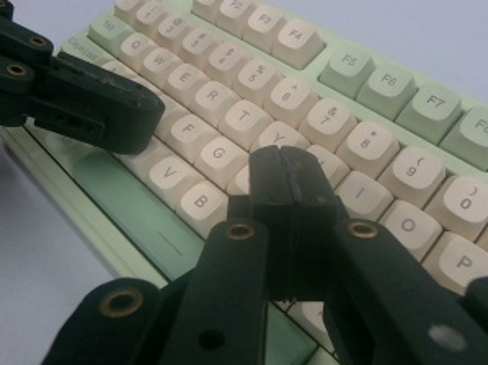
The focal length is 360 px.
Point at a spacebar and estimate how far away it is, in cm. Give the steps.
Position in the image: (168, 243)
Opposite edges: (121, 229), (154, 195)
Size in pixels = √((154 − 121)² + (229 − 195)²) = 47 px
Actual size ≈ 1.7 cm
Depth = focal length × actual size ÷ size in pixels = 360 × 1.7 ÷ 47 = 13.0 cm
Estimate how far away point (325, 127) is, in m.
0.135
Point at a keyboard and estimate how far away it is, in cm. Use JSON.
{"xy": [479, 188], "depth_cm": 11.5}
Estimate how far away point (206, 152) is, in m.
0.140
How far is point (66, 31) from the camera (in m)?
0.240
